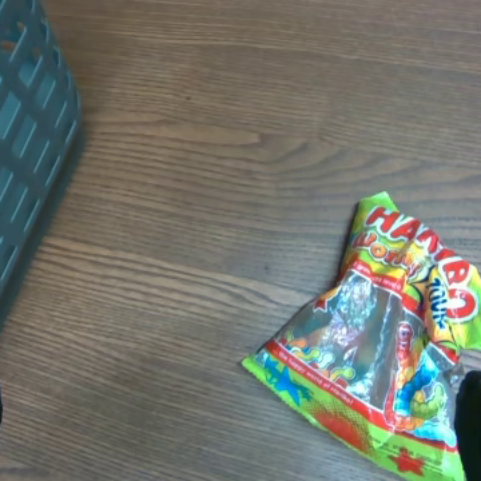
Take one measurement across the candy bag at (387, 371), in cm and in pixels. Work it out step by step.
Real span ≈ 13.4 cm
Endpoints: (339, 438), (468, 264)
Apparent span = √((468 − 339)² + (438 − 264)²) = 217 px
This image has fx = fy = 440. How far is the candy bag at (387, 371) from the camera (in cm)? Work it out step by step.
Depth = focal length × real span ÷ apparent span = 440 × 13.4 ÷ 217 = 27.2 cm
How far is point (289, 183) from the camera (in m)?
0.346
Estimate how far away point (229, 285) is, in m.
0.325
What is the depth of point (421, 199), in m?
0.332
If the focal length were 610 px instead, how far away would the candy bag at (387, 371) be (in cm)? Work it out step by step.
Depth = focal length × real span ÷ apparent span = 610 × 13.4 ÷ 217 = 37.7 cm
